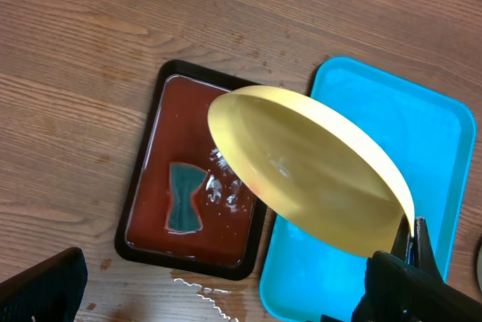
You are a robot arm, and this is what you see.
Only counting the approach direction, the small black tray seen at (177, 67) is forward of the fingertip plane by 35.9 cm.
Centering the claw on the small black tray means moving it 7.1 cm left and 1.1 cm up.
